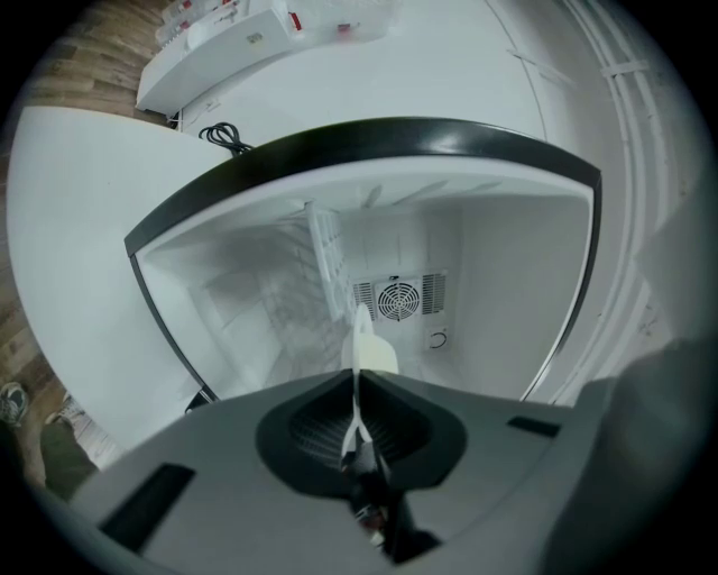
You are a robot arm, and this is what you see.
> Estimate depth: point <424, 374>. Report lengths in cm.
Depth: 34.3 centimeters.
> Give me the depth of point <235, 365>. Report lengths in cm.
About 19.2 centimeters.
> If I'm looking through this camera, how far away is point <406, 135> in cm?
Maybe 6.1 centimeters.
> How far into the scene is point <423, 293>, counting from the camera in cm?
I'd estimate 31.8 centimeters.
